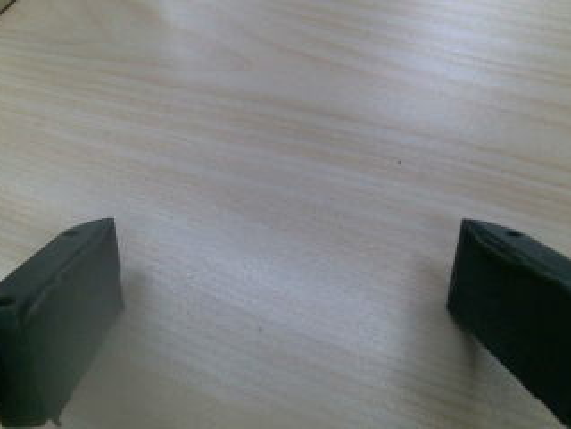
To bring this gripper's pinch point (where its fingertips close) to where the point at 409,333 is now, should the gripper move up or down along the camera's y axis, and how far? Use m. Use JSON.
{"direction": "down", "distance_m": 0.025}

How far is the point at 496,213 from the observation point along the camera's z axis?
0.402 ft

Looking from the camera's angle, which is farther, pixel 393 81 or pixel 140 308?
pixel 393 81

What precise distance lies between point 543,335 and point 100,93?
0.147 metres

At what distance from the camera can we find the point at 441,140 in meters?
0.138

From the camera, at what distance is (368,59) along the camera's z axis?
0.510 feet

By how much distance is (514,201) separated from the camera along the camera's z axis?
0.126 metres

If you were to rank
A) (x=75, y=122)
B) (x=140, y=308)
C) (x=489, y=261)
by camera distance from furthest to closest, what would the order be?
(x=75, y=122) → (x=140, y=308) → (x=489, y=261)

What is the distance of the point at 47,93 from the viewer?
13.7 centimetres

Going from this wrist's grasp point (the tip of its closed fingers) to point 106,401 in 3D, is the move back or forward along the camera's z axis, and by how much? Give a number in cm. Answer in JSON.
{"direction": "back", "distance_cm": 2.2}

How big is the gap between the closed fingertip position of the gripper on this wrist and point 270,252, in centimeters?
0.6

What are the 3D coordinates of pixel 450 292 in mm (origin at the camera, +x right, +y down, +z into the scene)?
(38, 18, 94)

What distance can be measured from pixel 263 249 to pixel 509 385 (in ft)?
0.233

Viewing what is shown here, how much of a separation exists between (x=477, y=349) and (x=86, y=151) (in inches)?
5.17

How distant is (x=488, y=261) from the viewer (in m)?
0.081

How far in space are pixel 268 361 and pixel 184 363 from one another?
0.070ft

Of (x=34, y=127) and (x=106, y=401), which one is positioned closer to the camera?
(x=106, y=401)

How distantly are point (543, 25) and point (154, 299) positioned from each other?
189 mm

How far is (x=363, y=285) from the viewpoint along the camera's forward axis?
0.365 ft

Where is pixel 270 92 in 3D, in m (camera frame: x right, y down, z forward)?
(-0.006, -0.045, 0.144)

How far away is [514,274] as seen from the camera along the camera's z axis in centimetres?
7.5

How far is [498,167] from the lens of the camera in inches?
5.24

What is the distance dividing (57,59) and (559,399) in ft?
0.592

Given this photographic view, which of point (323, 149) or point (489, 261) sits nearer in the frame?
point (489, 261)

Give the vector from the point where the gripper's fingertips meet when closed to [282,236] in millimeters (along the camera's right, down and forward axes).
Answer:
(0, 0, 4)

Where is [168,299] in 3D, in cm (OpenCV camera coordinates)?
(-3.2, 2.3, 10.5)

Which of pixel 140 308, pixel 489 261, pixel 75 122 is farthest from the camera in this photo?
pixel 75 122
